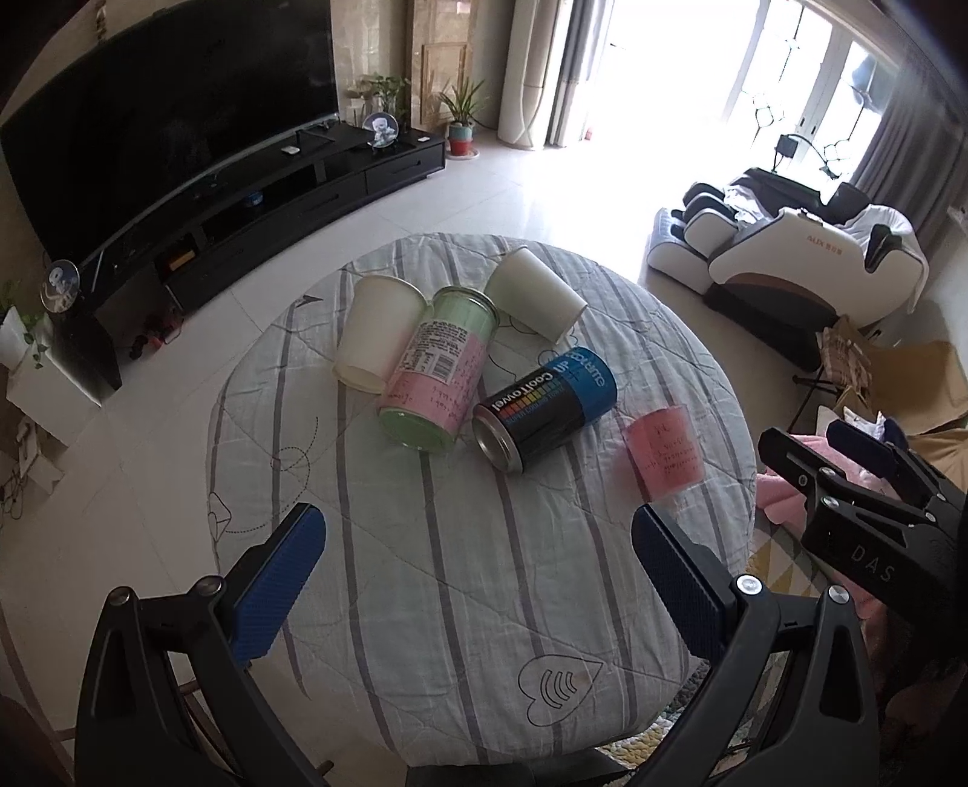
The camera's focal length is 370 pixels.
required jaw opening for the black-and-blue can seen at column 539, row 411 (centimetres)	5.9
Euclidean the black-and-blue can seen at column 539, row 411–the striped cloth seen at column 475, row 613 (centimetres)	15.9
longest extent of the black-and-blue can seen at column 539, row 411 (centimetres)	12.3
